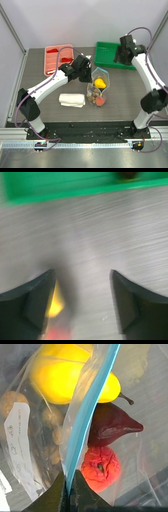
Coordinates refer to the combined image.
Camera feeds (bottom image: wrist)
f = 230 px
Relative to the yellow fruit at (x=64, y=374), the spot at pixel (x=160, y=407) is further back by 19.2 cm.
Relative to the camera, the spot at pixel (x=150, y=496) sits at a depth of 43.8 cm.
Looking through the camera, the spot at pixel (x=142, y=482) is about 42.7 cm away.
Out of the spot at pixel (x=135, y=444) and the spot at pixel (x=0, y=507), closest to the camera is the spot at pixel (x=0, y=507).
